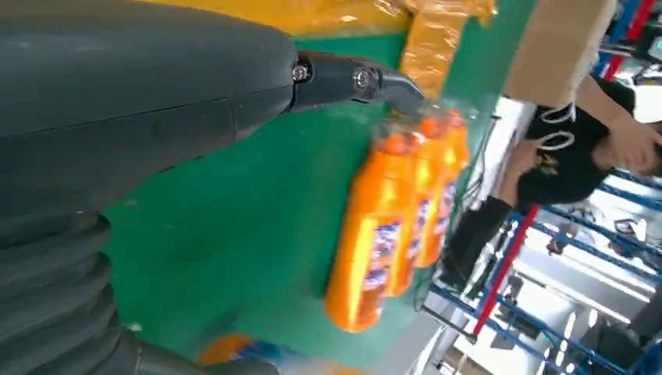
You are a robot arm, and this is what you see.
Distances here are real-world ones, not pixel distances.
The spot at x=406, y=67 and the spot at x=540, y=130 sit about 35.2 in from each other.
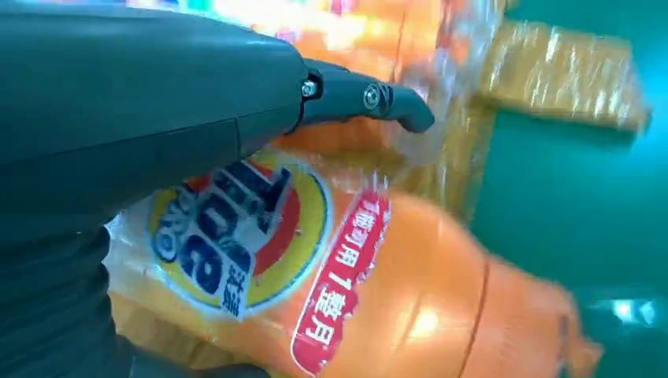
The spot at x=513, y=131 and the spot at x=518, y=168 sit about 1.2 in from each other.
